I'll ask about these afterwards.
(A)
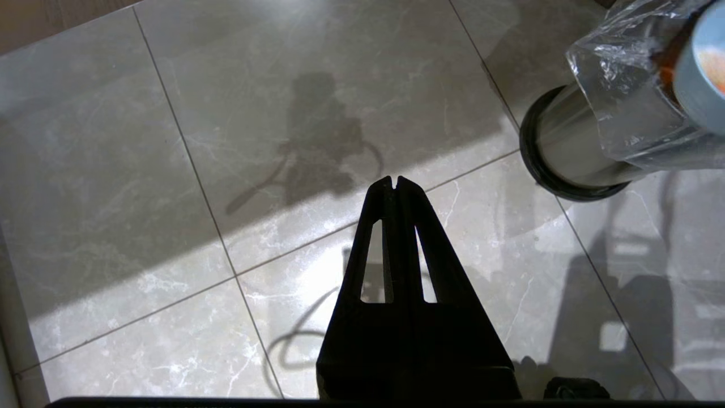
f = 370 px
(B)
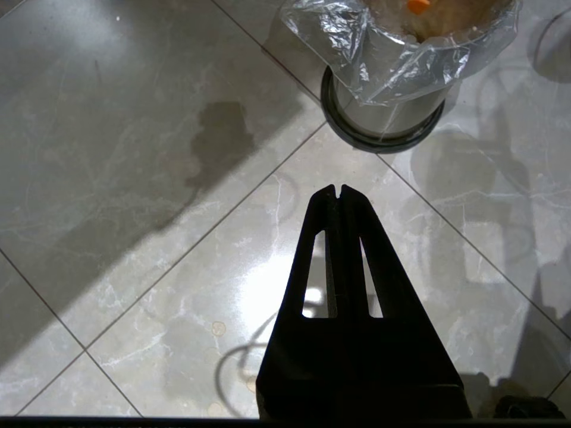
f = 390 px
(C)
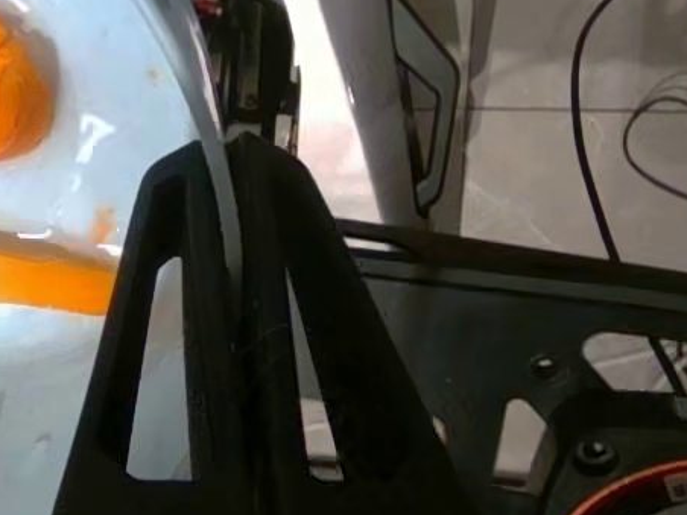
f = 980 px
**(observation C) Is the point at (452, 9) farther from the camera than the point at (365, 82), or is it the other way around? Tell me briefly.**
Probably the point at (452, 9).

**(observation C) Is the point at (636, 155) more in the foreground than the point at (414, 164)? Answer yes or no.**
No

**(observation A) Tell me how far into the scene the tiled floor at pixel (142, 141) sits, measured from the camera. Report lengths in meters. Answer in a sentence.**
The camera is 0.702 metres from the tiled floor at pixel (142, 141).

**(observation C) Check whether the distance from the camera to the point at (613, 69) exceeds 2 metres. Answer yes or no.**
No

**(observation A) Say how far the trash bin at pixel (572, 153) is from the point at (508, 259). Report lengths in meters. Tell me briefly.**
Best guess: 0.212 metres.

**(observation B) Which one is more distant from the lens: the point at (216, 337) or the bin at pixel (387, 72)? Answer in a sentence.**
That would be the point at (216, 337).

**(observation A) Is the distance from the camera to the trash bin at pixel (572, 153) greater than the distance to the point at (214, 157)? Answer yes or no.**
No

